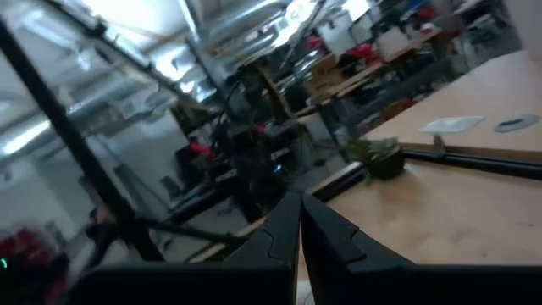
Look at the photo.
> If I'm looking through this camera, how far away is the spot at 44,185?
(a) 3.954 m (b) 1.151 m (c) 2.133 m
a
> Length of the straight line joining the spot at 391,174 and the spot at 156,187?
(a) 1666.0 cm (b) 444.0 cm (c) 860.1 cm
b
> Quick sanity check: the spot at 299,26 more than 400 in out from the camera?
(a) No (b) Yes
a
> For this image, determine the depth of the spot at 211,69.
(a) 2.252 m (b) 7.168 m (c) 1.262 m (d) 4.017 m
c
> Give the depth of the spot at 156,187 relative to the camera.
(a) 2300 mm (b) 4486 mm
b
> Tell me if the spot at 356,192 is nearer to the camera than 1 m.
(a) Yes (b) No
a
